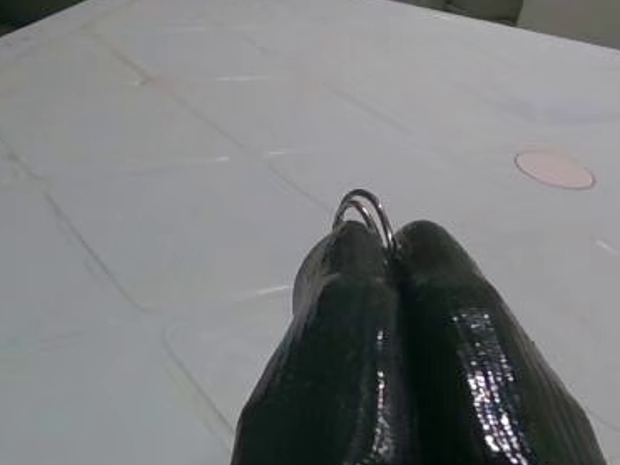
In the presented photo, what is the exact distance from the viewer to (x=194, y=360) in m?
0.234

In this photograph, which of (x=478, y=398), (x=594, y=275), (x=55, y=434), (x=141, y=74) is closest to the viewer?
(x=478, y=398)

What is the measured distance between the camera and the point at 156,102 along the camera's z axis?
1.353 ft

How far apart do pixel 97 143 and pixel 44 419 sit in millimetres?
187

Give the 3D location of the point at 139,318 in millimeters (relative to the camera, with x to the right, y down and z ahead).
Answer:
(-63, 32, 248)

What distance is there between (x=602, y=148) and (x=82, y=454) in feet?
1.307

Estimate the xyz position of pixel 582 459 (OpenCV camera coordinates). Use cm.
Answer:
(2.5, 2.1, 6.2)

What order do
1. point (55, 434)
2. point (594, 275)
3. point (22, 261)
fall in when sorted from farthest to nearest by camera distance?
point (594, 275) > point (22, 261) > point (55, 434)

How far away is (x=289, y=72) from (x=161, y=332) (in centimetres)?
29.7

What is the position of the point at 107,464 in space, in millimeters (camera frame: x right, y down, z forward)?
(-58, 67, 195)

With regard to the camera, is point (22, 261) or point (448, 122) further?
point (448, 122)

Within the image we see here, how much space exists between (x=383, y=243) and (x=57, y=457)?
0.139 m

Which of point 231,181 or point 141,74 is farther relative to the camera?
point 141,74

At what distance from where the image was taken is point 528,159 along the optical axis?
421mm

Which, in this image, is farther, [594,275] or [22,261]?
[594,275]

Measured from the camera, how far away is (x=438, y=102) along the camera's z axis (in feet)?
1.599

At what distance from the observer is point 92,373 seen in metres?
0.223

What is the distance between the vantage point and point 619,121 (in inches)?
20.53

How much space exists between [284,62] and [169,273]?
0.283m

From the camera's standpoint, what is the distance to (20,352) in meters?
0.227

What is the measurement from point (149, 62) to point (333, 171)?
185 mm

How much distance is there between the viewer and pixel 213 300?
0.858ft

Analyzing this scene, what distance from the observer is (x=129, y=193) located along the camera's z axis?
32.0 cm
